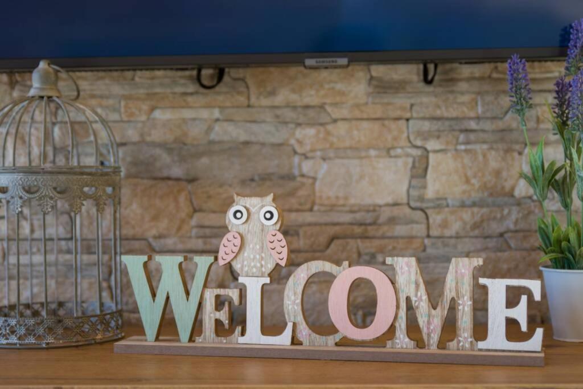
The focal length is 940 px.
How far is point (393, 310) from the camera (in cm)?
86.3
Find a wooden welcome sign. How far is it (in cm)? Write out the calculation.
Location: (271, 250)
Endpoints: (131, 285), (540, 329)
Apparent size = √((540 - 131)² + (329 - 285)²) = 411 px
Actual size ≈ 38.4 cm
Distance = focal length · actual size / apparent size = 940 · 38.4 / 411 = 87.8 cm
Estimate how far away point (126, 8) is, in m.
1.01
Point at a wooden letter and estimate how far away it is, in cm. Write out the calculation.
Location: (427, 310)
Endpoints: (433, 348), (454, 258)
Apparent size = √((454 - 433)² + (348 - 258)²) = 92 px
Actual size ≈ 8.5 cm
Distance = focal length · actual size / apparent size = 940 · 8.5 / 92 = 86.8 cm
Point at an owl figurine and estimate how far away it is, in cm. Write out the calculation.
Location: (253, 237)
Endpoints: (253, 276), (254, 197)
Apparent size = √((254 - 253)² + (276 - 197)²) = 79 px
Actual size ≈ 7.6 cm
Distance = focal length · actual size / apparent size = 940 · 7.6 / 79 = 90.4 cm
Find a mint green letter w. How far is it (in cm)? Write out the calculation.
Location: (167, 290)
Endpoints: (147, 257), (189, 339)
Apparent size = √((189 - 147)² + (339 - 257)²) = 92 px
Actual size ≈ 8.9 cm
Distance = focal length · actual size / apparent size = 940 · 8.9 / 92 = 90.9 cm
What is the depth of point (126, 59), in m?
1.02
